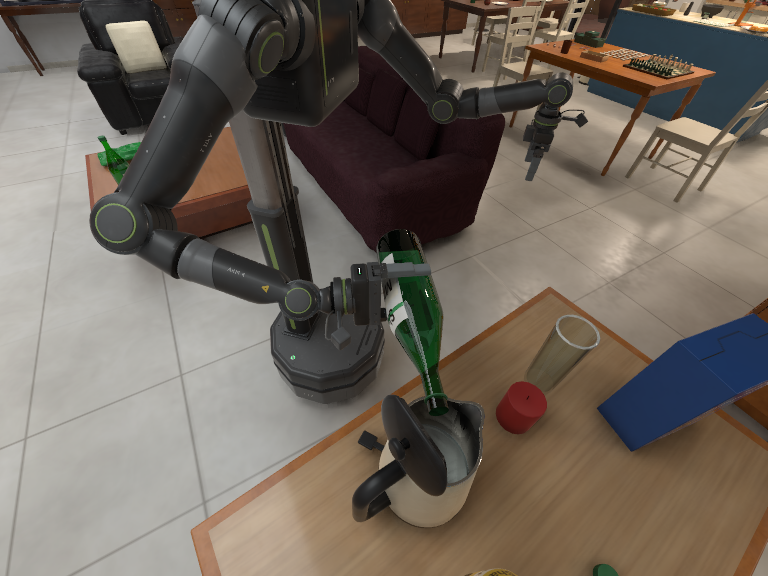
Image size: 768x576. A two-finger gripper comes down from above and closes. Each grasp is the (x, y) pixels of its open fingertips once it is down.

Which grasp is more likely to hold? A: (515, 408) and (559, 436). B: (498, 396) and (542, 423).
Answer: B

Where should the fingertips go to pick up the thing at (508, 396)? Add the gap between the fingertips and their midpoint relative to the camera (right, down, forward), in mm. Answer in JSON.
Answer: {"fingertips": [[501, 388], [544, 422]], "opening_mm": 90, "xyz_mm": [260, 220, 629]}

